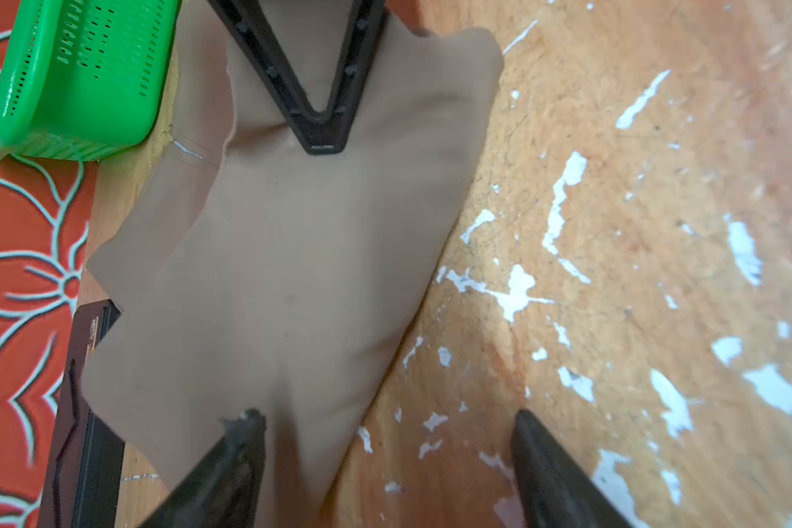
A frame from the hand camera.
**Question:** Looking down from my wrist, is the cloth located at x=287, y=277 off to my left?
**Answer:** yes

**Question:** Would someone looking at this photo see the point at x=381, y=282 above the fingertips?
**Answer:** Yes.

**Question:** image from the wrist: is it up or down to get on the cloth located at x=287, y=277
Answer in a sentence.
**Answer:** Go up to aim at the cloth located at x=287, y=277.

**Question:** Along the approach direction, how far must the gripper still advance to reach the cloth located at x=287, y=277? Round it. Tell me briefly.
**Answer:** Roughly 0.05 m.

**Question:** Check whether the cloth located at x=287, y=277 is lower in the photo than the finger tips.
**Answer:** No.

